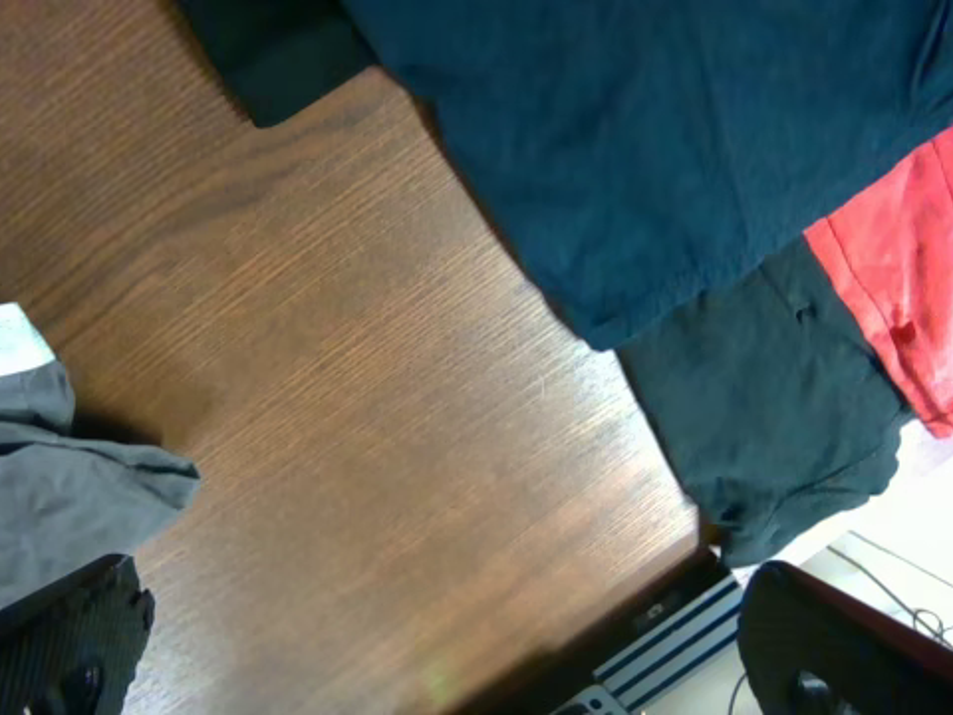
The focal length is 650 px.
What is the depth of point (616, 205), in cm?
27.6
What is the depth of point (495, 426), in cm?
32.2
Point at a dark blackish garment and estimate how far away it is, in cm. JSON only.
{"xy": [775, 408], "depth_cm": 34.0}
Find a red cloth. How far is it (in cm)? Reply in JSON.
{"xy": [948, 249], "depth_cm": 31.5}
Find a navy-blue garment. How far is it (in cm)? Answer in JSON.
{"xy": [666, 128], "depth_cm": 26.0}
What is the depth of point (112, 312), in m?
0.26
